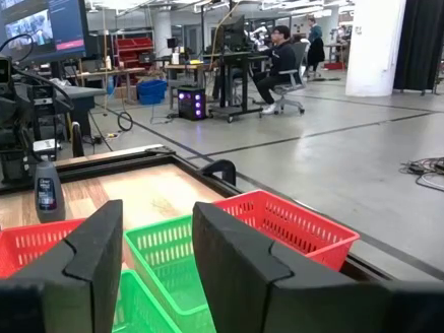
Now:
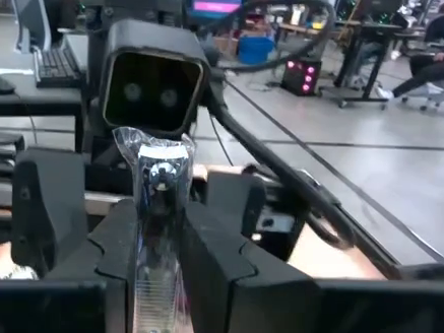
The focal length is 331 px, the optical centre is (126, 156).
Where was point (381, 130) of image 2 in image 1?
[261, 133]
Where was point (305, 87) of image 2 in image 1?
[197, 112]
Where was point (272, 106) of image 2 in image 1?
[174, 132]
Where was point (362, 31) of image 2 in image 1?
[224, 60]
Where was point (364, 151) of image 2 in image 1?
[249, 151]
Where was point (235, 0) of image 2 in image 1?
[81, 38]
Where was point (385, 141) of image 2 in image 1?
[266, 140]
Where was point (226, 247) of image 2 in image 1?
on the gripper
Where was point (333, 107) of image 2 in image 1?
[224, 123]
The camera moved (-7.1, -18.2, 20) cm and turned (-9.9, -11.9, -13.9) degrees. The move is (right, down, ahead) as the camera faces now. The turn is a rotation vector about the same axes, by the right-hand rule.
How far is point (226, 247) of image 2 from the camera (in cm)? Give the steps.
In image 1: it moves with the camera, so can't triangulate
Depth by eye ≈ 7.2 cm
